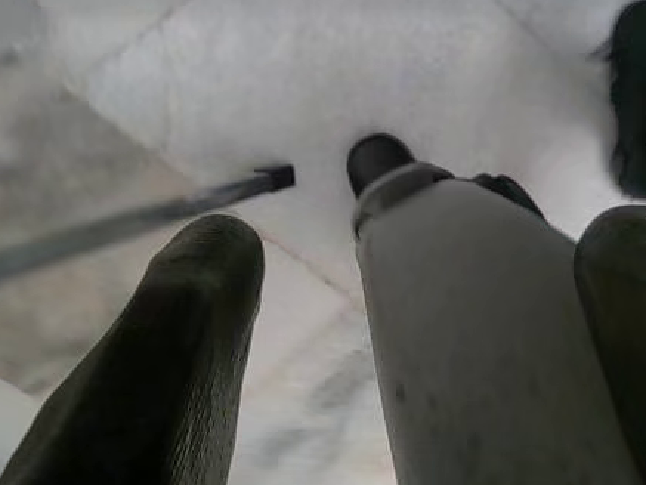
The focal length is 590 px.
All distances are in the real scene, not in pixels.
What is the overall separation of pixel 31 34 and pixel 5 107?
0.072m

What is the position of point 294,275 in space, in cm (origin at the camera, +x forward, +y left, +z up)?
(60.0, 2.7, -3.3)

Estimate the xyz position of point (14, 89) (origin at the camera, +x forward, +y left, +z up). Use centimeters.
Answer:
(55.0, 27.9, 13.9)

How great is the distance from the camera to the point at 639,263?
0.254ft

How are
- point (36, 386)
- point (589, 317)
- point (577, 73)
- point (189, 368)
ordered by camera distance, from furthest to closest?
1. point (36, 386)
2. point (577, 73)
3. point (589, 317)
4. point (189, 368)

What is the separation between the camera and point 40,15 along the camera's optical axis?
52.8 centimetres

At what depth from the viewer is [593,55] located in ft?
1.725

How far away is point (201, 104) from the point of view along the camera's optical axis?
551mm

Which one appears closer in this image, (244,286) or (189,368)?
(189,368)

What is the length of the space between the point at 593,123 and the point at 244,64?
33.6 cm

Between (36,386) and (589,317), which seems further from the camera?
(36,386)

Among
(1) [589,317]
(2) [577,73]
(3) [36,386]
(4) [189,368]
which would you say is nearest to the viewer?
(4) [189,368]

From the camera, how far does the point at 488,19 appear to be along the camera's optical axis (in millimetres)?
519

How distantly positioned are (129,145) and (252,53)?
0.145 m

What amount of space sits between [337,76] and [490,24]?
0.147m

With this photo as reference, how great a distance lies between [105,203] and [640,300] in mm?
568

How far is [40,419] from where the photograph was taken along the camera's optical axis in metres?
0.064

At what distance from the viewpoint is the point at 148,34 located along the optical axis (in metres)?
0.532

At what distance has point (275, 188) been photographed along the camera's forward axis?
21.63 inches

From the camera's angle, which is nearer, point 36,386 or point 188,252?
point 188,252

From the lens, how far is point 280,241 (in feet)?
1.931

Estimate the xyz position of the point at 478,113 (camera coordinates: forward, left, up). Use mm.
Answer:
(542, -147, 122)

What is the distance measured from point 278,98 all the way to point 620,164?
33.3 cm
